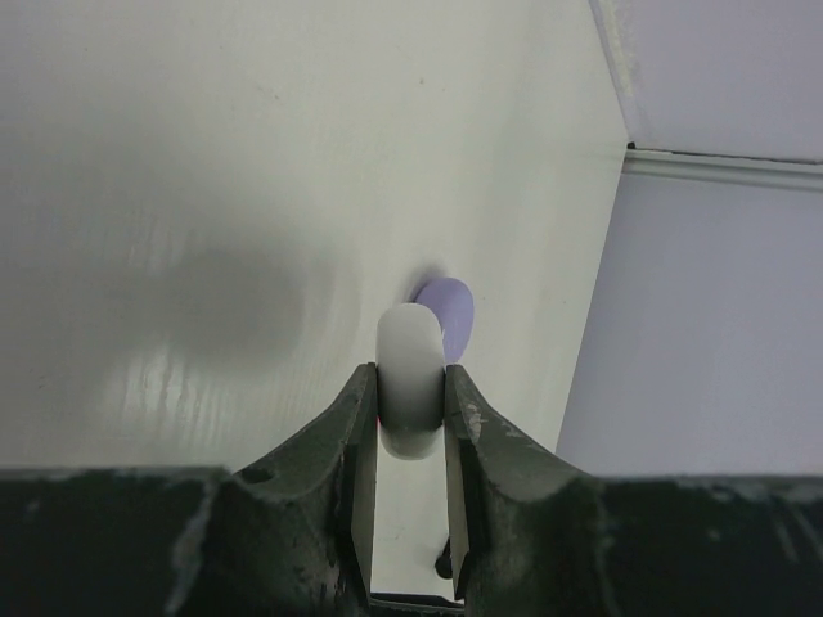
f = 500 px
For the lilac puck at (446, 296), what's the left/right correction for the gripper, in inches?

right 0.6 in

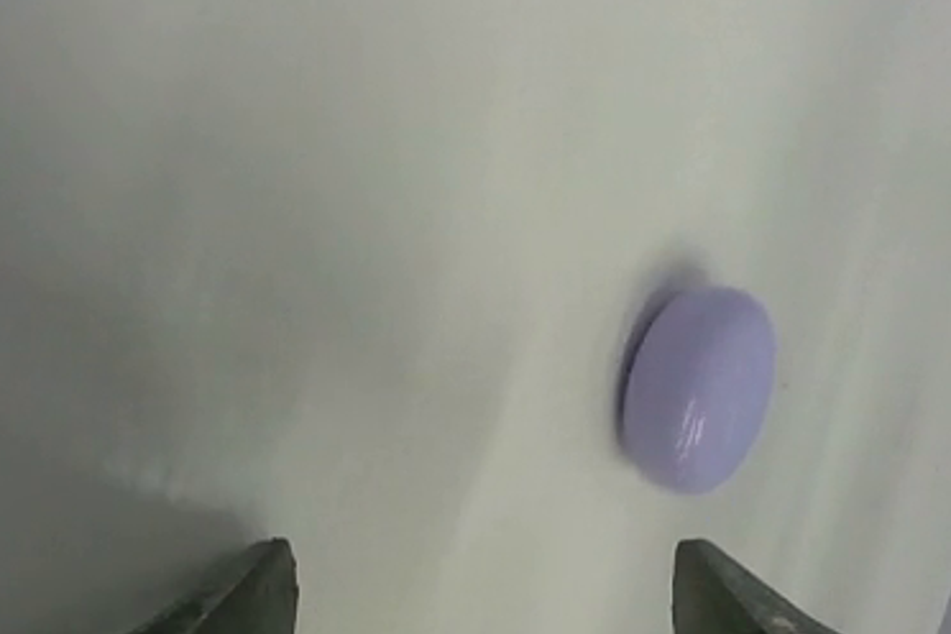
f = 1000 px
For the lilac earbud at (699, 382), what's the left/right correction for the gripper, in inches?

right 1.8 in

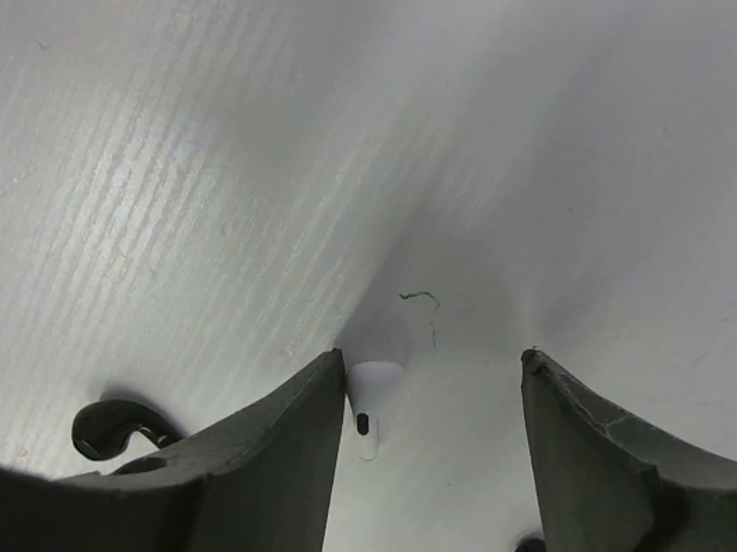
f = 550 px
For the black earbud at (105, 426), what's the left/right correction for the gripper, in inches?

left 3.4 in

